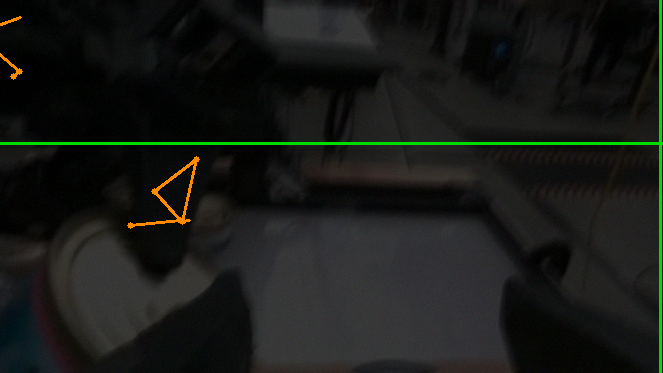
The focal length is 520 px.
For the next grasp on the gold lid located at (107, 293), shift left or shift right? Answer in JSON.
{"estimate": "left"}
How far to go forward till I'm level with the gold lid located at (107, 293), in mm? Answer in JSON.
{"estimate_mm": 65}
